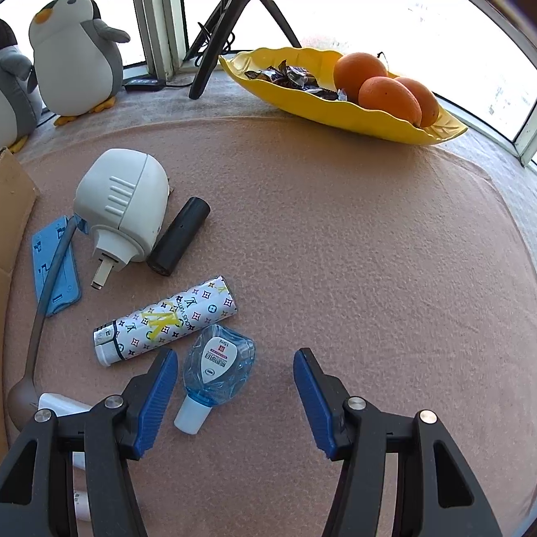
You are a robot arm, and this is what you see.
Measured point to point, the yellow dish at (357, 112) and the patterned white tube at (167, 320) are 206 mm apart.
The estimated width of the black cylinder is 16 mm.
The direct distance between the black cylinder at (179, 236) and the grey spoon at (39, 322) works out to 112 mm.
